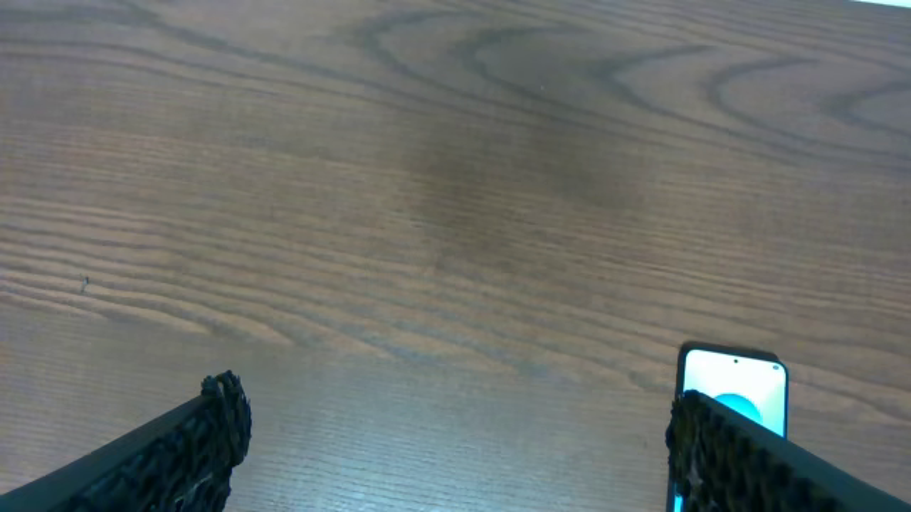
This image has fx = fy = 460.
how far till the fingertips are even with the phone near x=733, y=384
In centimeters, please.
17.9 cm
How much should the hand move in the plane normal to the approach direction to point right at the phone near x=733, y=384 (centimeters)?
19.3 cm right, 15.0 cm down
